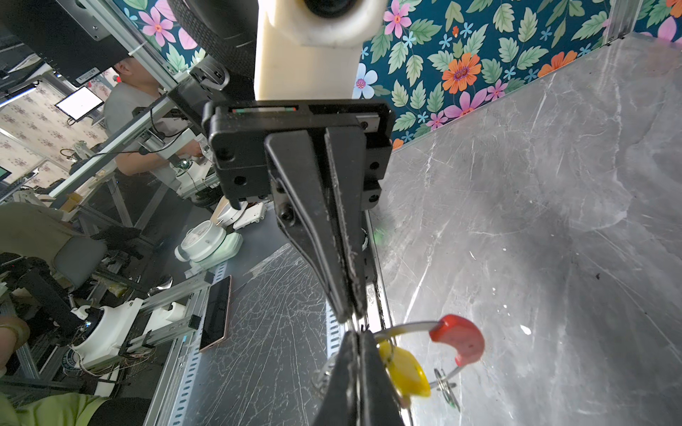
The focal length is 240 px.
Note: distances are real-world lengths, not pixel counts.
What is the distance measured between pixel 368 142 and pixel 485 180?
442mm

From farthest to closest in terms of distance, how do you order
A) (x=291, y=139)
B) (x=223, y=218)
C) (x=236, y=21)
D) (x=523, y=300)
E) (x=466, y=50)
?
(x=223, y=218)
(x=466, y=50)
(x=523, y=300)
(x=236, y=21)
(x=291, y=139)

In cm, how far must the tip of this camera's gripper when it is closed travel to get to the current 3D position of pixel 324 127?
9.0

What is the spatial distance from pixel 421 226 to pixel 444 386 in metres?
0.262

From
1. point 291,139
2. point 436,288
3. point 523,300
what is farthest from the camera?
point 436,288

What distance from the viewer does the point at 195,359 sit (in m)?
0.557

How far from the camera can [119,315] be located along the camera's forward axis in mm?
698

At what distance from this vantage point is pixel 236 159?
116mm

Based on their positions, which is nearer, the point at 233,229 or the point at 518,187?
the point at 518,187

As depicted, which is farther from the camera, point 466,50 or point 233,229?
point 233,229

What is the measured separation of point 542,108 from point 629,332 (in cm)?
44.9

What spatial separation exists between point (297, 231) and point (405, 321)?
0.345 m

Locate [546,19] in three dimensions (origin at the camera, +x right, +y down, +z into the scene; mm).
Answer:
(461, -427, 585)

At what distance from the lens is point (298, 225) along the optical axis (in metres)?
0.139

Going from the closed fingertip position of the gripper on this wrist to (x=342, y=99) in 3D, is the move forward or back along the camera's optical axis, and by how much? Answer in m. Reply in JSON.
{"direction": "forward", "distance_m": 0.041}

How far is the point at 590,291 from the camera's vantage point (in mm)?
330

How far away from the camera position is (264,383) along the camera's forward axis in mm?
450

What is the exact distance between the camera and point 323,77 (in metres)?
0.120

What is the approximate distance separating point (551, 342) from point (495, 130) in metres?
0.431

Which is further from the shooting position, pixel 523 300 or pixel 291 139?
pixel 523 300

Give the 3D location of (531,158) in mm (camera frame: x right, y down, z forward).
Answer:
(353, -90, 488)

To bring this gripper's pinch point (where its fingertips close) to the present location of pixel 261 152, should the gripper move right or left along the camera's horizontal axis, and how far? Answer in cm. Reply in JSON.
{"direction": "left", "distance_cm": 4.6}

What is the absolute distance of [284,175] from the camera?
0.105m

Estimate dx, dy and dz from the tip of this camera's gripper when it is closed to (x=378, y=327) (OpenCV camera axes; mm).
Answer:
(38, 152, 329)

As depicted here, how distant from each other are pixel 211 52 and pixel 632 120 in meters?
0.670

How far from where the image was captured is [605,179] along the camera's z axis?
404 mm

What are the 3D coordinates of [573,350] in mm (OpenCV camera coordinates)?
(274, 174, 305)
